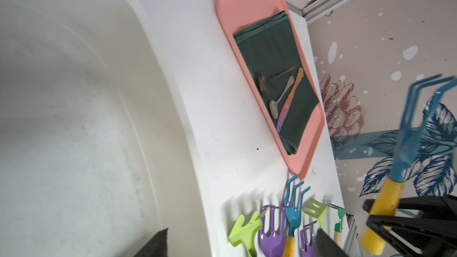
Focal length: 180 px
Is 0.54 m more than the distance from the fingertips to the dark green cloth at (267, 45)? yes
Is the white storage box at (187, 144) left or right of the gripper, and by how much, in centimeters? left by 4.1 cm
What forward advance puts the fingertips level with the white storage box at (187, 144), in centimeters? about 5.9 cm
